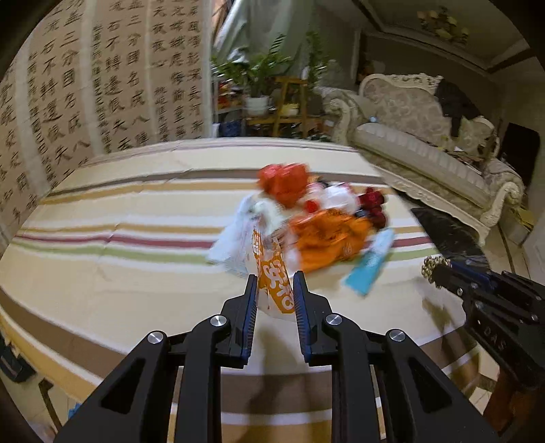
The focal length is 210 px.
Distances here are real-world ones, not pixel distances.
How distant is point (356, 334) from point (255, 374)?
0.090 m

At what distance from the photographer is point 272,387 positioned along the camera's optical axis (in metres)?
0.110

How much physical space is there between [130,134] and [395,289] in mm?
1053

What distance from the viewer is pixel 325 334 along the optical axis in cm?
7.3

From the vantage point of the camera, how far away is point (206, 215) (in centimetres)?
23.9

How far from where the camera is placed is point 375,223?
23.0 centimetres

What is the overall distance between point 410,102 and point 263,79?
59.20 inches

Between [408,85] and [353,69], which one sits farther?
[353,69]

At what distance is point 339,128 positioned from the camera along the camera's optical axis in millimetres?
1549

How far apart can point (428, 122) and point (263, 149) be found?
203.4 centimetres

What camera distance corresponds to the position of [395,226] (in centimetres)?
24.3

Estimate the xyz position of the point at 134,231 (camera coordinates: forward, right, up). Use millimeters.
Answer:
(210, -170, -2)

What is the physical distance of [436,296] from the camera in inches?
6.37

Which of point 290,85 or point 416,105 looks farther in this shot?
point 416,105

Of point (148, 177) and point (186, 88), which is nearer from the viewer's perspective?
point (148, 177)

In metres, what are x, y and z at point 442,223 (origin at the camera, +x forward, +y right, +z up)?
(0.399, 0.419, 0.014)

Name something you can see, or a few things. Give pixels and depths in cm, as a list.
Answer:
- striped tablecloth [119, 273]: 16.5 cm
- orange snack wrapper [273, 283]: 11.6 cm
- sofa [426, 147]: 120.0 cm

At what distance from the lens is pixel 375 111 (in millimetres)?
1725
